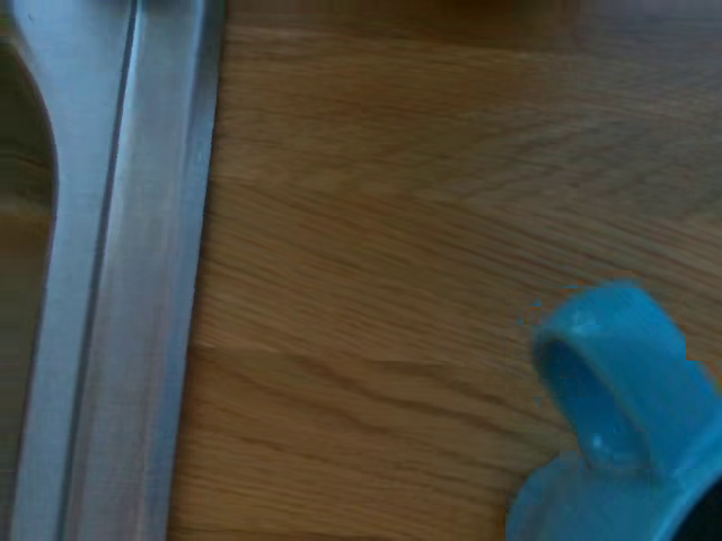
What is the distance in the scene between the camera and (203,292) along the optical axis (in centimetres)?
21.5

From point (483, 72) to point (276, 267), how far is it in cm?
9.6

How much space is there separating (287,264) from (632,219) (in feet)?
0.38

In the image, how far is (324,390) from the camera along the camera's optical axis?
214mm

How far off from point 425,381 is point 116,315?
0.316ft

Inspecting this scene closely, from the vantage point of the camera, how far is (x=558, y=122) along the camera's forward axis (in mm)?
228

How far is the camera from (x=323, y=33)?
0.23 metres

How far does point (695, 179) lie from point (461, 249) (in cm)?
8.2

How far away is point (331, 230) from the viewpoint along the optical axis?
221 mm

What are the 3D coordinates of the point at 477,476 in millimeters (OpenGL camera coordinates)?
(33, -63, -212)

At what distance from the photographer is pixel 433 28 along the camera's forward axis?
0.23m

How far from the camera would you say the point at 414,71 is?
22.9 cm

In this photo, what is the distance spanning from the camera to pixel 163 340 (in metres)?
0.20

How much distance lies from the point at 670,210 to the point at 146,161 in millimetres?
169

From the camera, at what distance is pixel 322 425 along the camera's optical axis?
0.697 ft

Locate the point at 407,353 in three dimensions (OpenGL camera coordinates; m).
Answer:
(0.012, -0.025, -0.216)

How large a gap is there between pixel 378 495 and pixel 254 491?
0.125ft

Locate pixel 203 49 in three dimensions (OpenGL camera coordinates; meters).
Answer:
(-0.053, 0.072, -0.216)
